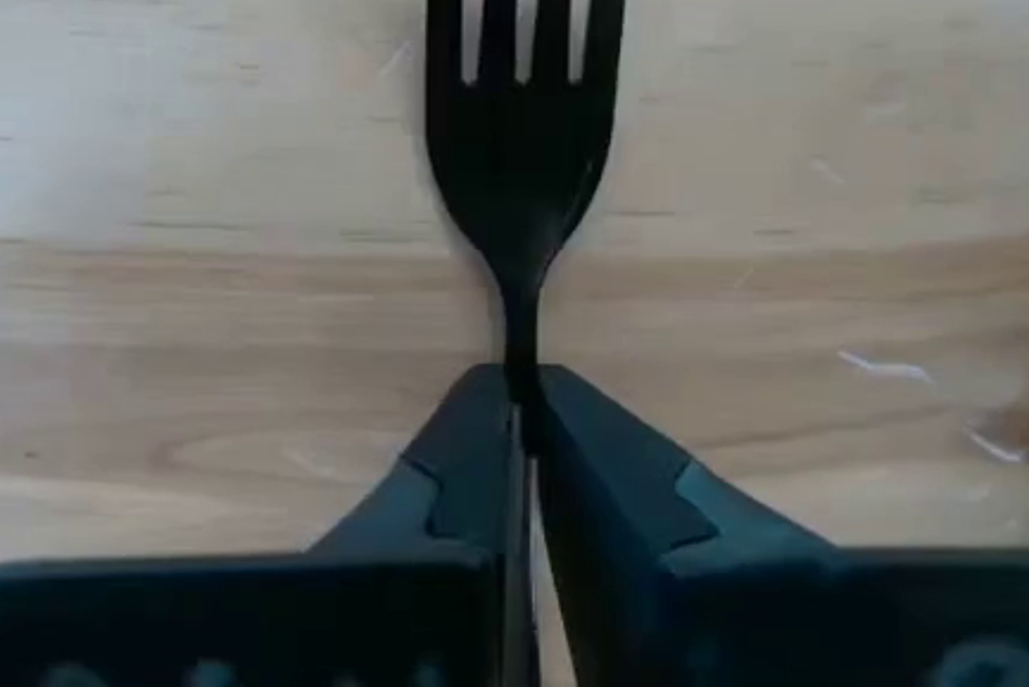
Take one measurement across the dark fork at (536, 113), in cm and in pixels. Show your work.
Actual size ≈ 2.3 cm
Opposite edges: (426, 103), (610, 120)
Size in pixels = √((610 − 426)² + (120 − 103)²) = 185 px
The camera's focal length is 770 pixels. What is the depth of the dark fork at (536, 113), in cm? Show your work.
Depth = focal length × actual size ÷ size in pixels = 770 × 2.3 ÷ 185 = 9.6 cm
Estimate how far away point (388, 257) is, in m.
0.100
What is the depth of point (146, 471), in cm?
10.6
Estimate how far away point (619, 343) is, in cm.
10.6
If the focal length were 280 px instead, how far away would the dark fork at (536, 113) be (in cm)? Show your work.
Depth = focal length × actual size ÷ size in pixels = 280 × 2.3 ÷ 185 = 3.5 cm
